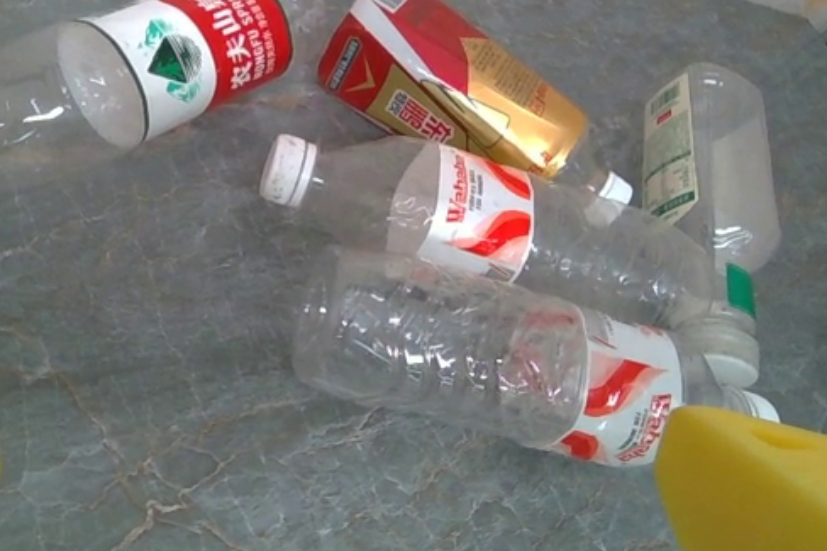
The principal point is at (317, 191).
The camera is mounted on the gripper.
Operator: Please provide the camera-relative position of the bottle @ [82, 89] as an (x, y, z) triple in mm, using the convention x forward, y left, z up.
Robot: [270, 95, 41]
